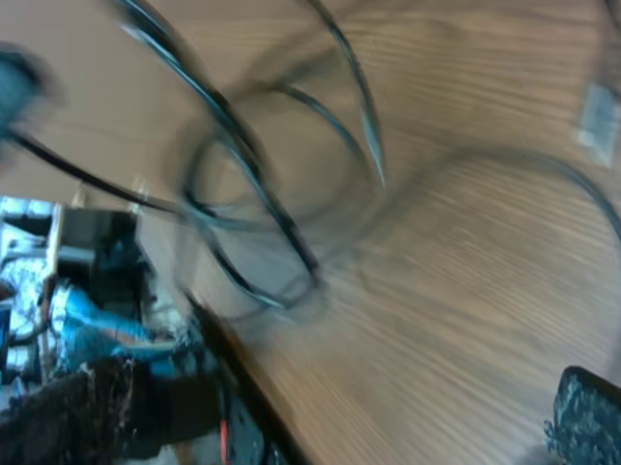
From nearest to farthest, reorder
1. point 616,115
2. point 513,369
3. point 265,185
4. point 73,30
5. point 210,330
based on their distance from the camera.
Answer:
point 616,115, point 513,369, point 265,185, point 210,330, point 73,30

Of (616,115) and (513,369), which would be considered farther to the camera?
(513,369)

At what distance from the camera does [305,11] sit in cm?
42.1

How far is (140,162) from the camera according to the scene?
2.977 feet

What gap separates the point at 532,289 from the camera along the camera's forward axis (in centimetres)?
22.1

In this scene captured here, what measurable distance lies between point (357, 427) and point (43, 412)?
294mm

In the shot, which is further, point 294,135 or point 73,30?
point 73,30

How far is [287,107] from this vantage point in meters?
0.439

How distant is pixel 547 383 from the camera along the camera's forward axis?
0.212m

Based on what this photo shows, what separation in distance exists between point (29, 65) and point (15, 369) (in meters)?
2.618

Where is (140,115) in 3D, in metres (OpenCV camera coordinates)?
(-0.330, -0.229, 0.879)

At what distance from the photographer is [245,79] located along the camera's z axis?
0.524 m

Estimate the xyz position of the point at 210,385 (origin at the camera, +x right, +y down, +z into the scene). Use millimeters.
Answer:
(-100, 156, 456)

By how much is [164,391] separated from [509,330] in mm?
334

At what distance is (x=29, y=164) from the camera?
81.5 centimetres

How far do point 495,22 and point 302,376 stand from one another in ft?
1.032

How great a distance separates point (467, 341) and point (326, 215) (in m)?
0.165

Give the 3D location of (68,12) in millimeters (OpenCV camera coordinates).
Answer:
(-410, -375, 771)

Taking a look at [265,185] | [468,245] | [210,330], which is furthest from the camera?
[210,330]

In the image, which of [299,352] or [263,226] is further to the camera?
[263,226]

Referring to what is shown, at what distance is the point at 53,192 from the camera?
849 mm

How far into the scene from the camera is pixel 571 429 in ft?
0.278

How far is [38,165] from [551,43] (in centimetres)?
86.1
